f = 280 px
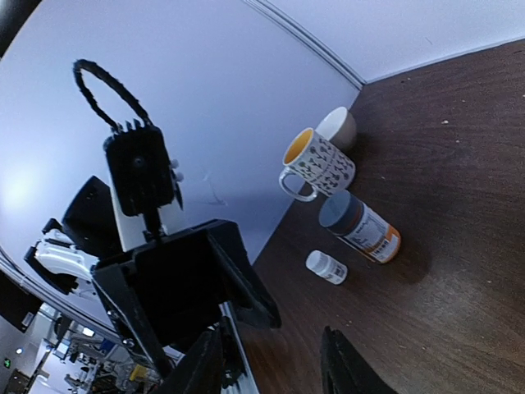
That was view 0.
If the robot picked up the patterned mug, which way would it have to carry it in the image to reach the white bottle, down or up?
down
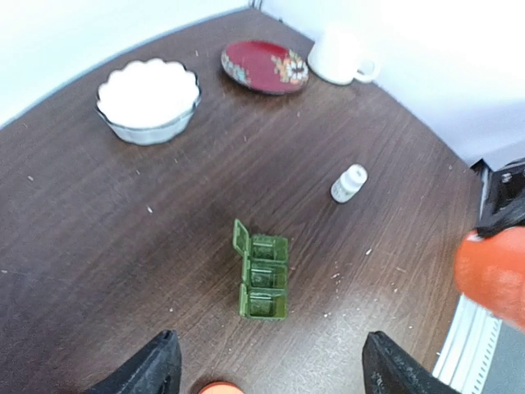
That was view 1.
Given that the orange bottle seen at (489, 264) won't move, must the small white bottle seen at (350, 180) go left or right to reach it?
right
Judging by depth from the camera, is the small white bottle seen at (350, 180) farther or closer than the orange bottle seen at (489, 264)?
farther
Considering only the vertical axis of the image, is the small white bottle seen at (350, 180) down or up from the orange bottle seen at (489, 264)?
up
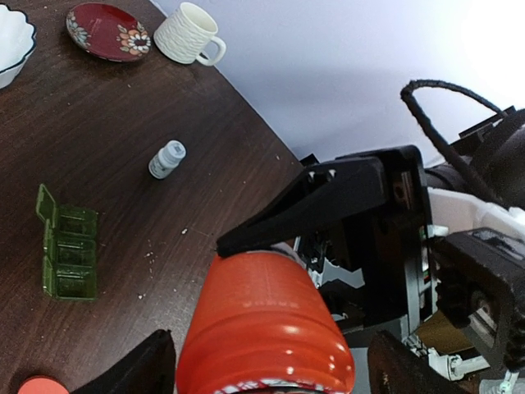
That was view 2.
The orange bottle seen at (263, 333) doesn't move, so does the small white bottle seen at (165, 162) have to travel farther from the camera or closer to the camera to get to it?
closer
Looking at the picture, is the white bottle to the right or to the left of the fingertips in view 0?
right
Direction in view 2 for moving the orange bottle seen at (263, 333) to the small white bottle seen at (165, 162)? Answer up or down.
up
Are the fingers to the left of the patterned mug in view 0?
yep
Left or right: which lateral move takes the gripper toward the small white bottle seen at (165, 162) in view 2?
left
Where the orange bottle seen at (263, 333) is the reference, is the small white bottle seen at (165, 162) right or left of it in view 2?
left
